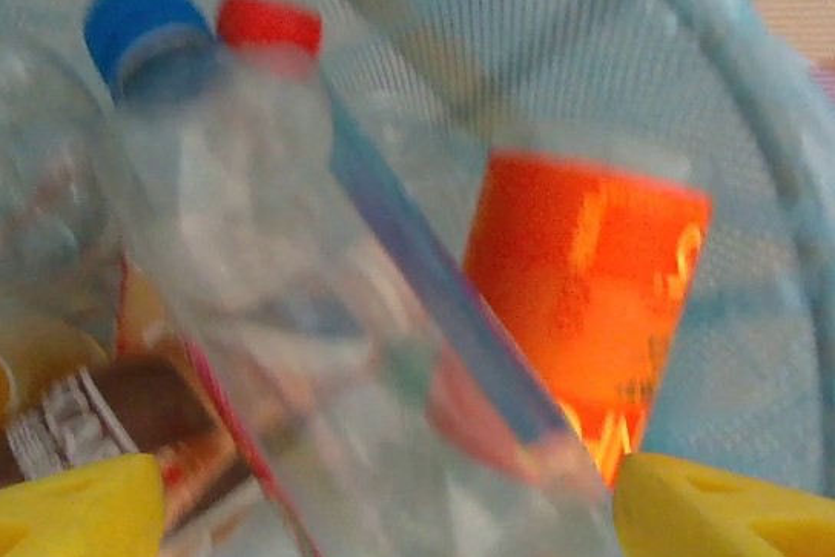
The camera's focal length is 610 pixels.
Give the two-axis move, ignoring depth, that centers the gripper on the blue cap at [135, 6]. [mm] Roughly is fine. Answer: 60 mm to the left, then 64 mm up
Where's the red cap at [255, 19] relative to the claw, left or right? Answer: left
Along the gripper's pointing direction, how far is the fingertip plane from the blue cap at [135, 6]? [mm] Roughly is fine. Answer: 88 mm
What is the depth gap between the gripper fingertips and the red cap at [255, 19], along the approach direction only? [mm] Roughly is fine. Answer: 107 mm
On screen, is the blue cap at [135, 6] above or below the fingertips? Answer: above
